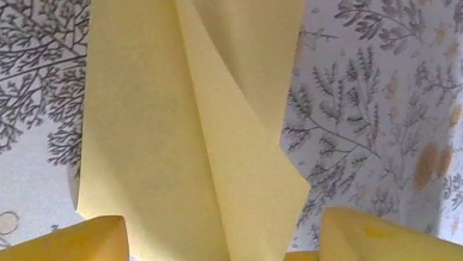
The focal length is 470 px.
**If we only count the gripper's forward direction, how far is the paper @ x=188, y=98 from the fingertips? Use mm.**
Roughly 80 mm

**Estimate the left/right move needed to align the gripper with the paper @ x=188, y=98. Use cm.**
1.2 cm to the left

